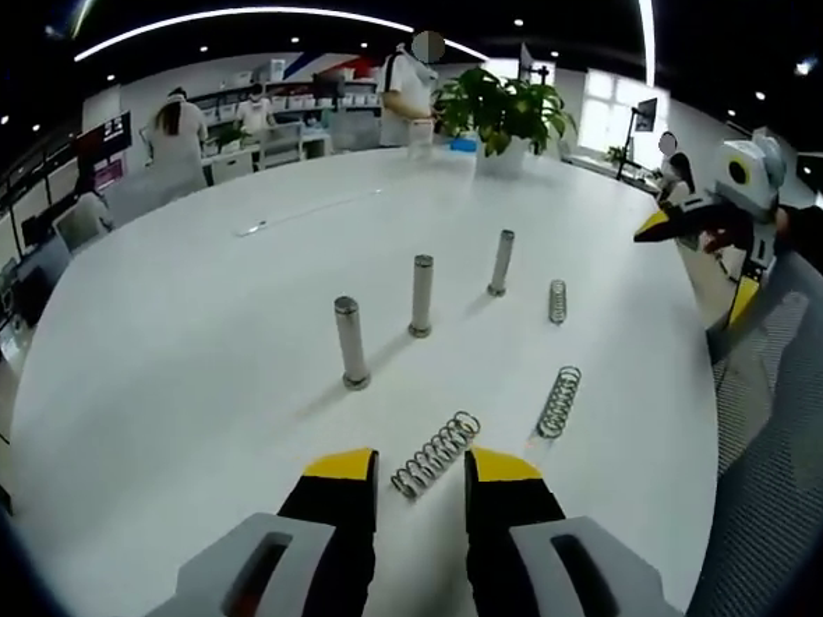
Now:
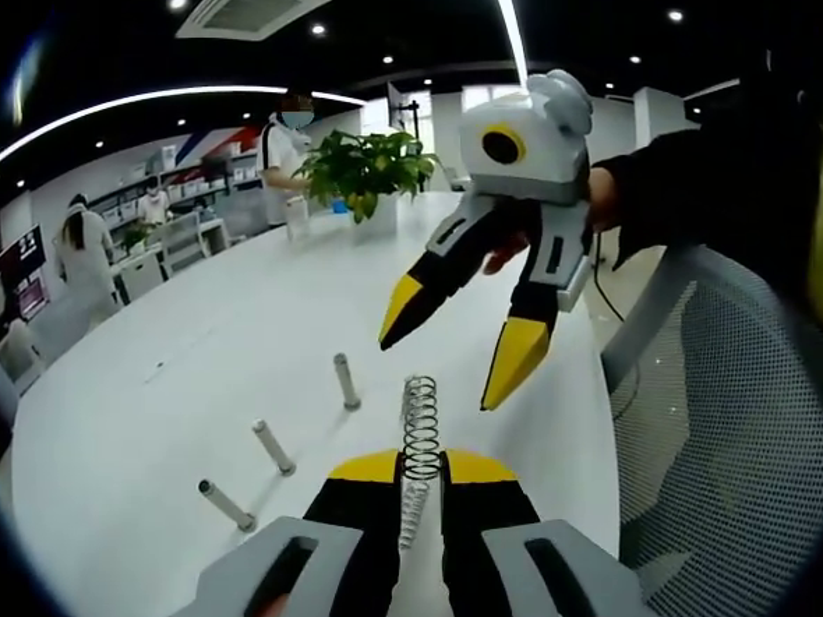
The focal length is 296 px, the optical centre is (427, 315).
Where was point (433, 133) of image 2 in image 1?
hidden
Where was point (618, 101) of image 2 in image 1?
[736, 130]
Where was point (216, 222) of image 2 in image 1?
[320, 136]
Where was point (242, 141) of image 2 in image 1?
[356, 68]
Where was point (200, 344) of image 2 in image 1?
[311, 213]
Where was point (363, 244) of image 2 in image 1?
[484, 178]
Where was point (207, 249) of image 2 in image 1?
[304, 158]
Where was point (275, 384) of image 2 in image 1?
[405, 256]
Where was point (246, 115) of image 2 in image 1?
[363, 44]
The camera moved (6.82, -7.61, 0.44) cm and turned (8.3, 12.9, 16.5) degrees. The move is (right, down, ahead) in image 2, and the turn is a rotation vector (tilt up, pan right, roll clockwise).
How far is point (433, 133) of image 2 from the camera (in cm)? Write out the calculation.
Same point in image 1: hidden, so can't triangulate
Depth ≈ 474.6 cm
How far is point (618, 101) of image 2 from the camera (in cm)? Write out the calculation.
Same point in image 1: (736, 130)
Lens distortion: too large to triangulate
Depth ≈ 304.9 cm
